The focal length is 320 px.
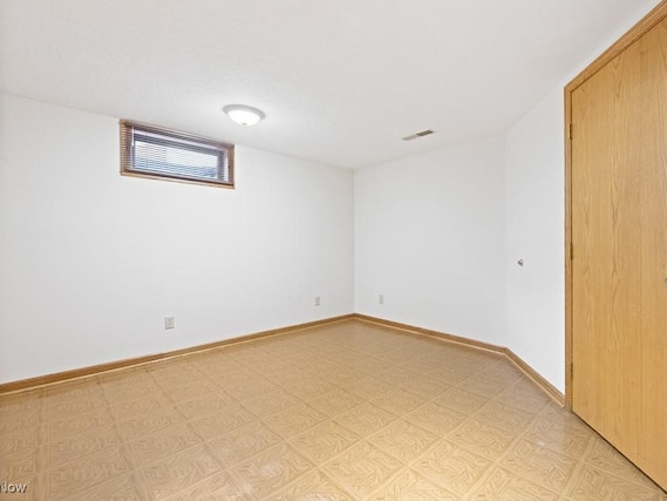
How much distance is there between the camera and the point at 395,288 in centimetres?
428

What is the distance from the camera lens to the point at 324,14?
1590 mm

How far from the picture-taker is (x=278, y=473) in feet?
5.08

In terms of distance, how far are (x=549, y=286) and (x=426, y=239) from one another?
167cm

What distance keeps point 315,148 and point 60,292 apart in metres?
2.79

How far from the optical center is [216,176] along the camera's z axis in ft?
11.5

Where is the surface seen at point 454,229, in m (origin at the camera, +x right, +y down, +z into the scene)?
(1.39, -0.24, 3.63)

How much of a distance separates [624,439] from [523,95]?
229 cm

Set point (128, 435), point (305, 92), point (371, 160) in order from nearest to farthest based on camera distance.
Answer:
point (128, 435), point (305, 92), point (371, 160)

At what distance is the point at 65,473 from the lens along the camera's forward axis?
5.11 feet

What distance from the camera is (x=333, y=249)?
4.60m

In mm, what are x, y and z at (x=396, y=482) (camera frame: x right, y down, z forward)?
(296, 1082, 1476)

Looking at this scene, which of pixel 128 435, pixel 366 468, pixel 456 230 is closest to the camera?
pixel 366 468

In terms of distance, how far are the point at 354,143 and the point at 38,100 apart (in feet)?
9.05

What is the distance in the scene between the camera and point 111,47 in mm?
1852

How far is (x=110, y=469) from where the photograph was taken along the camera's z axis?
5.19 feet

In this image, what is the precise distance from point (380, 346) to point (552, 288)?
5.88ft

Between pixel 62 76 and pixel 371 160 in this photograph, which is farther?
pixel 371 160

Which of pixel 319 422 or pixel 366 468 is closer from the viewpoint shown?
pixel 366 468

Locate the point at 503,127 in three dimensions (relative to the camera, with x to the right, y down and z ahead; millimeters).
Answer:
(1641, -1187, 3040)

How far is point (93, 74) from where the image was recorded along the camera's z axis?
83.9 inches

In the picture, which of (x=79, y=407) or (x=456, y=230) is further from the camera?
(x=456, y=230)

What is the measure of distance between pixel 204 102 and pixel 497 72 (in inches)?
85.4
